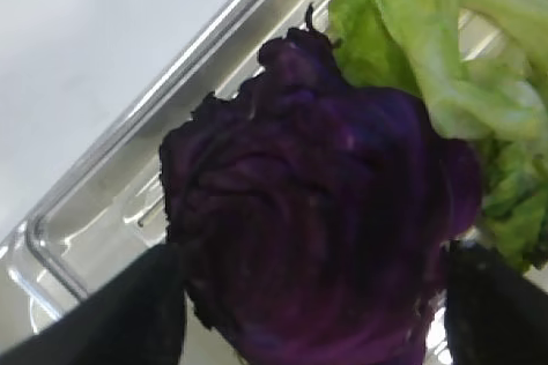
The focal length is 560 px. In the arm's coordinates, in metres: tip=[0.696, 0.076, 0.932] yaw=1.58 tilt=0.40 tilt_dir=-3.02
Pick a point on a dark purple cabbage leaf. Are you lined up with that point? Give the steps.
Dark purple cabbage leaf: pixel (316, 190)
Spot straight below the gripper: (320, 249)
Error right in the image ≈ -0.001 m
Error up in the image ≈ 0.018 m
Image right, in the arm's axes = (cos(yaw), sin(yaw)) = (cos(1.58), sin(1.58)) = (-0.009, 1.000)
Image up, in the arm's axes = (-sin(yaw), cos(yaw)) = (-1.000, -0.009)
Move = error right × image right + error up × image up = -0.001 × (-0.009, 1.000) + 0.018 × (-1.000, -0.009) = (-0.018, -0.001) m
New position = tip + move = (0.696, 0.076) + (-0.018, -0.001) = (0.678, 0.075) m
Length of the move = √((-0.018)² + (-0.001)²) = 0.018 m
Lined up (within 0.02 m)? 0.018 < 0.02, so yes
